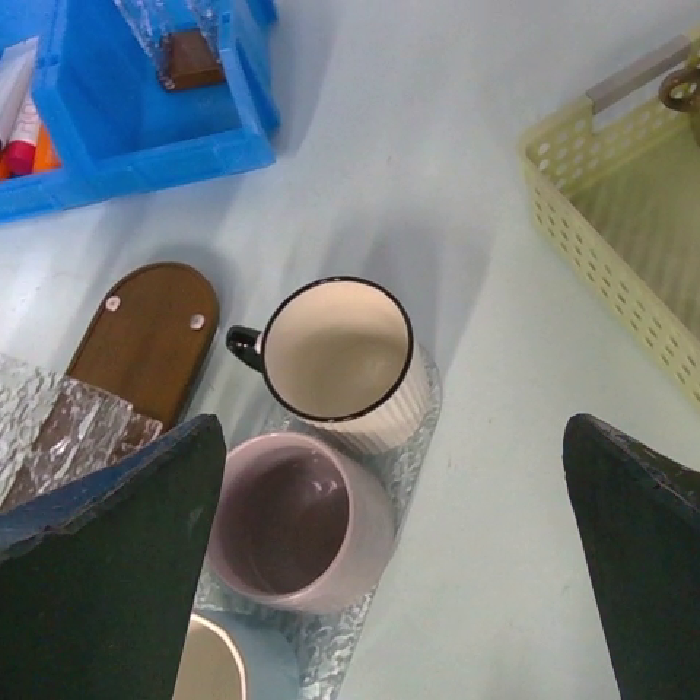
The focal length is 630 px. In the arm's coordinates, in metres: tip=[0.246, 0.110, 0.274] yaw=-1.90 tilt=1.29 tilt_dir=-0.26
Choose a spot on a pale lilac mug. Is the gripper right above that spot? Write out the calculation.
Pale lilac mug: pixel (288, 518)
Going straight down, the gripper lands at: (484, 542)
Error right in the image ≈ -0.122 m
Error up in the image ≈ 0.015 m
Image right, in the arm's axes = (cos(yaw), sin(yaw)) = (cos(-1.90), sin(-1.90)) = (-0.323, -0.946)
Image up, in the arm's axes = (-sin(yaw), cos(yaw)) = (0.946, -0.323)
Move = error right × image right + error up × image up = -0.122 × (-0.323, -0.946) + 0.015 × (0.946, -0.323) = (0.054, 0.111) m
New position = tip + move = (0.246, 0.110) + (0.054, 0.111) = (0.300, 0.221) m
Distance to move = √(0.054² + 0.111²) = 0.123 m
Lined up (within 0.02 m)? 0.123 ≥ 0.02, so no
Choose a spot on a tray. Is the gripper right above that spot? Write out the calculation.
Tray: pixel (356, 614)
Going straight down, the gripper lands at: (484, 542)
Error right in the image ≈ -0.081 m
Error up in the image ≈ -0.042 m
Image right, in the arm's axes = (cos(yaw), sin(yaw)) = (cos(-1.90), sin(-1.90)) = (-0.323, -0.946)
Image up, in the arm's axes = (-sin(yaw), cos(yaw)) = (0.946, -0.323)
Move = error right × image right + error up × image up = -0.081 × (-0.323, -0.946) + (-0.042) × (0.946, -0.323) = (-0.014, 0.090) m
New position = tip + move = (0.246, 0.110) + (-0.014, 0.090) = (0.232, 0.200) m
Distance to move = √((-0.014)² + 0.090²) = 0.091 m
Lined up (within 0.02 m)? 0.091 ≥ 0.02, so no
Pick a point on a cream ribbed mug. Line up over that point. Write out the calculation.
Cream ribbed mug: pixel (331, 350)
Going straight down, the gripper lands at: (484, 542)
Error right in the image ≈ -0.089 m
Error up in the image ≈ 0.119 m
Image right, in the arm's axes = (cos(yaw), sin(yaw)) = (cos(-1.90), sin(-1.90)) = (-0.323, -0.946)
Image up, in the arm's axes = (-sin(yaw), cos(yaw)) = (0.946, -0.323)
Move = error right × image right + error up × image up = -0.089 × (-0.323, -0.946) + 0.119 × (0.946, -0.323) = (0.141, 0.046) m
New position = tip + move = (0.246, 0.110) + (0.141, 0.046) = (0.387, 0.156) m
Distance to move = √(0.141² + 0.046²) = 0.148 m
Lined up already (within 0.02 m)? 0.148 ≥ 0.02, so no
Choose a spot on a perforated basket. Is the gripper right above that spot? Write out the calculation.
Perforated basket: pixel (630, 277)
Going straight down, the gripper lands at: (484, 542)
Error right in the image ≈ 0.097 m
Error up in the image ≈ 0.134 m
Image right, in the arm's axes = (cos(yaw), sin(yaw)) = (cos(-1.90), sin(-1.90)) = (-0.323, -0.946)
Image up, in the arm's axes = (-sin(yaw), cos(yaw)) = (0.946, -0.323)
Move = error right × image right + error up × image up = 0.097 × (-0.323, -0.946) + 0.134 × (0.946, -0.323) = (0.095, -0.135) m
New position = tip + move = (0.246, 0.110) + (0.095, -0.135) = (0.341, -0.025) m
Distance to move = √(0.095² + (-0.135)²) = 0.165 m
Lined up (within 0.02 m)? 0.165 ≥ 0.02, so no
